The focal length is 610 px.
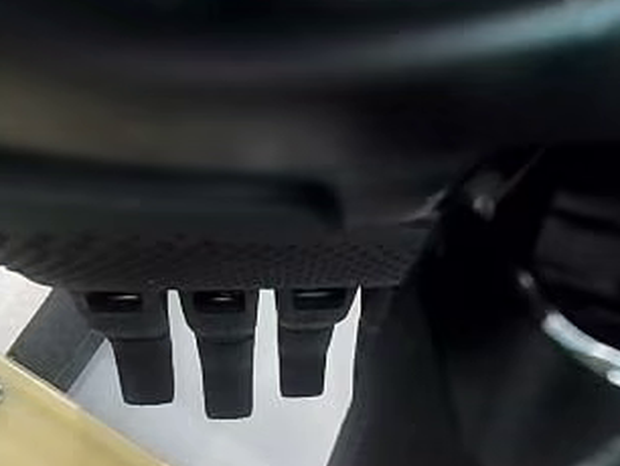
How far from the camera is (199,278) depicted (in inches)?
3.46

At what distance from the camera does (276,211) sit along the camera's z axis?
6.5 centimetres

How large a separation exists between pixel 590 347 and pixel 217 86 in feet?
0.12

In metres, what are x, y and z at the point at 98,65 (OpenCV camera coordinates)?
(-0.016, -0.012, 0.050)

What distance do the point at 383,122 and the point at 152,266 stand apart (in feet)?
0.13

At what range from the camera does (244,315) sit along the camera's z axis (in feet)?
0.43

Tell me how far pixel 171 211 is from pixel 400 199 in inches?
0.92

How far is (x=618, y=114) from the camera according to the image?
0.05m

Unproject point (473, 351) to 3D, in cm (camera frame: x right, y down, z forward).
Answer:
(1.5, 1.1, 5.6)

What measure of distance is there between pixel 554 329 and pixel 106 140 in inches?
1.63

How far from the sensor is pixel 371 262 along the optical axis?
0.263 feet

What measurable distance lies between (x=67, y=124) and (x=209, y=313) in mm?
77

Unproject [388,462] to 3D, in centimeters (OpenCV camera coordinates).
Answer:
(0.8, 2.4, 6.1)

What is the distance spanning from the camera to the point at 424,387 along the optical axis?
0.193 feet

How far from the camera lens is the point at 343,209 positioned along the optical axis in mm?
65

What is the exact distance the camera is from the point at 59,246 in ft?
0.24

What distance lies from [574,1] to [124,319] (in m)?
0.10

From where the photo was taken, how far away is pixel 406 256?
7.8 centimetres
